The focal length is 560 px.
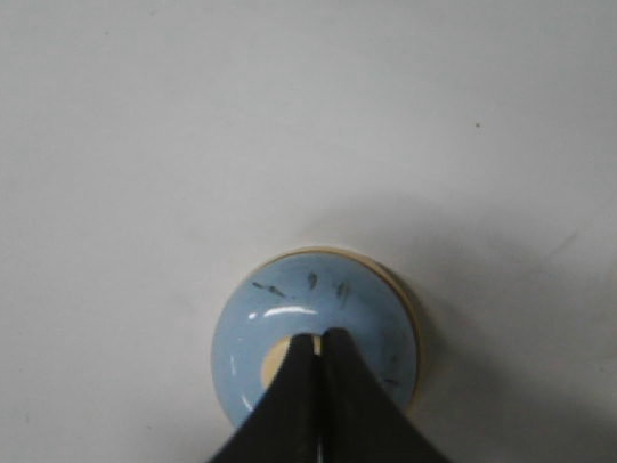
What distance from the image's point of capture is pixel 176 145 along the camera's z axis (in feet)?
0.635

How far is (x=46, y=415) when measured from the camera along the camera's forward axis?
0.636 ft

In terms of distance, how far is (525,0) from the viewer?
18.1 cm

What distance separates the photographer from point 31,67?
202 millimetres

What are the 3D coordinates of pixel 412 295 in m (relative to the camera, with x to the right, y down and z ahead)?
(0.033, 0.021, 0.181)

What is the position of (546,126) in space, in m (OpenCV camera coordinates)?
(0.076, -0.034, 0.178)

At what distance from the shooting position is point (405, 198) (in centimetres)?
18.3

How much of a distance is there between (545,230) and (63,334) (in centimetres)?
16.3

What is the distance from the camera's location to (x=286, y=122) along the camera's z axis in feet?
0.620

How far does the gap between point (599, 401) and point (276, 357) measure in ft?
0.338

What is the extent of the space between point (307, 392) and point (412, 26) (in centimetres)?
13.8

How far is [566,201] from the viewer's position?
0.176 m

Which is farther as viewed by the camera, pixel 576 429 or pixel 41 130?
pixel 41 130

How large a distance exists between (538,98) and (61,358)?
7.09 inches

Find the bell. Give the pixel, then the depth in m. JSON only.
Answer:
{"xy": [299, 306], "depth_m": 0.147}

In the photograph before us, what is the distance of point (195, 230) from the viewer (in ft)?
0.627

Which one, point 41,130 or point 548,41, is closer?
point 548,41
